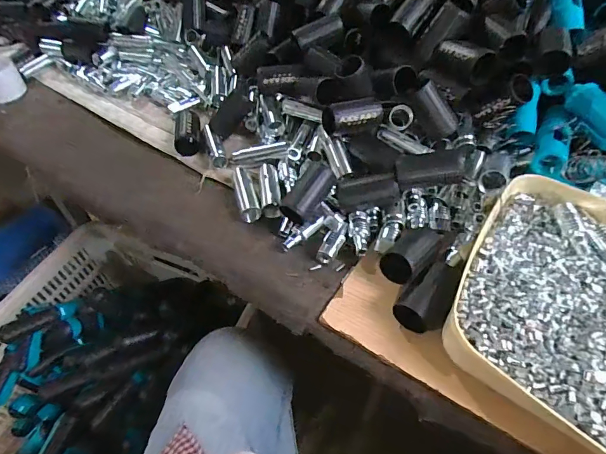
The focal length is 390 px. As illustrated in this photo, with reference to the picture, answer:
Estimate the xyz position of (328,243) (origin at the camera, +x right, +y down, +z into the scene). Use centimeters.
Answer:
(2.5, 1.7, 40.6)

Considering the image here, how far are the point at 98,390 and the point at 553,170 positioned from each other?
0.72 meters

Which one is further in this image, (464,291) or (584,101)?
(584,101)

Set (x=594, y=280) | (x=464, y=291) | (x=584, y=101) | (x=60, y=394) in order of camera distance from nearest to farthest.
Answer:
(x=464, y=291), (x=594, y=280), (x=584, y=101), (x=60, y=394)

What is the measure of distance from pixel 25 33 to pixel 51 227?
58.3cm

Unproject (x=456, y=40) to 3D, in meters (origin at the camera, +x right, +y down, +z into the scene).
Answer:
(0.169, -0.208, 0.452)

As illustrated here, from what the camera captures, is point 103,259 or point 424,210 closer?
point 424,210

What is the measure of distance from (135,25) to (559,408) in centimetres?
74.5

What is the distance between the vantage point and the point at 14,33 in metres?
0.70

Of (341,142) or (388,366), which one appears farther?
(341,142)

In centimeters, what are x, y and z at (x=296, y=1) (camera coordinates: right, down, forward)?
(-1.1, -32.0, 55.8)

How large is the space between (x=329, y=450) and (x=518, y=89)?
0.75m

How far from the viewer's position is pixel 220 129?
20.92 inches

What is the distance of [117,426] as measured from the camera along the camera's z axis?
61.1 centimetres

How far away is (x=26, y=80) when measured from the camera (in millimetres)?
629

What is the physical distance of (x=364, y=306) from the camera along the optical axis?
37.3 cm

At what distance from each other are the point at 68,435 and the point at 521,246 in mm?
709

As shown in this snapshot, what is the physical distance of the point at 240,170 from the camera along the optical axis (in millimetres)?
470

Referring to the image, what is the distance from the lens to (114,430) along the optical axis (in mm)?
612

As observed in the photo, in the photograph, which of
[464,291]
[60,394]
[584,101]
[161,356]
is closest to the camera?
[464,291]

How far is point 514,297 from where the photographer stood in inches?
12.95

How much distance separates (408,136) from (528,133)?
0.12 metres

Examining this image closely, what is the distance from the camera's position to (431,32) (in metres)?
0.46
